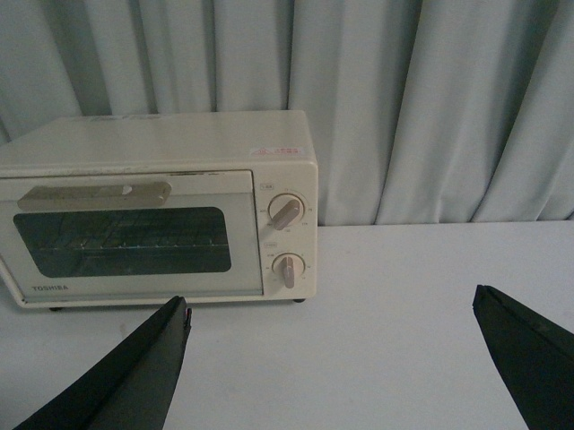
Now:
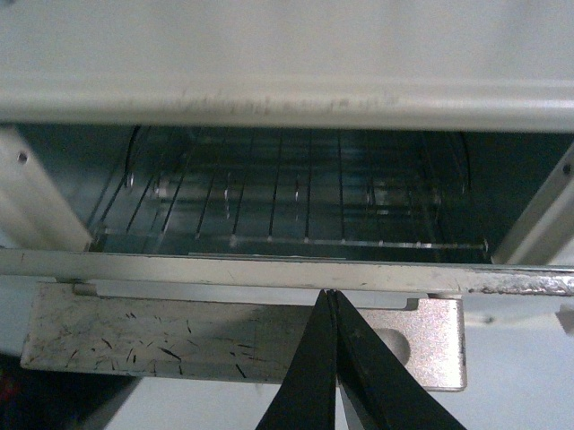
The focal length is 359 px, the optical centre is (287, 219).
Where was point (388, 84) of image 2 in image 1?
[147, 163]
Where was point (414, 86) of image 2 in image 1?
[156, 163]
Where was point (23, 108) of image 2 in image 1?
[10, 177]
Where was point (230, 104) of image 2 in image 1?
[88, 171]
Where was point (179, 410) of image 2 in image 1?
[73, 357]
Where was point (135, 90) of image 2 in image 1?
[55, 168]
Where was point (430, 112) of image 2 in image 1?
[159, 171]
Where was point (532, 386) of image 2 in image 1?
[291, 333]
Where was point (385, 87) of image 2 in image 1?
[145, 164]
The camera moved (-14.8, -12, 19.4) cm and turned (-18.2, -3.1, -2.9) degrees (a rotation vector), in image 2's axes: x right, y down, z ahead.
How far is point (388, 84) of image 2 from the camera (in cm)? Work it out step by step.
In image 1: (147, 163)
Lens distortion: small
With the camera's turn undone = (147, 163) rotated by (18.2, 3.1, 2.9) degrees = (161, 31)
Shift in x = 161 - 388 = -227 px
Pixels from centre = 161 - 287 = -126 px
Depth = (focal length * move right - pixels from centre * move ahead) / shift = (359 * (-14.8) - (-126) * 19.4) / (-227) = (-5313.2 - (-2444.4)) / (-227) = -2868.8 / (-227) = 12.6 cm
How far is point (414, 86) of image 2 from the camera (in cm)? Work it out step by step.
In image 1: (156, 163)
Lens distortion: small
With the camera's turn undone = (156, 163) rotated by (18.2, 3.1, 2.9) degrees = (171, 31)
Shift in x = 171 - 414 = -243 px
Pixels from centre = 171 - 287 = -116 px
Depth = (focal length * move right - pixels from centre * move ahead) / shift = (359 * (-14.8) - (-116) * 19.4) / (-243) = (-5313.2 - (-2250.4)) / (-243) = -3062.8 / (-243) = 12.6 cm
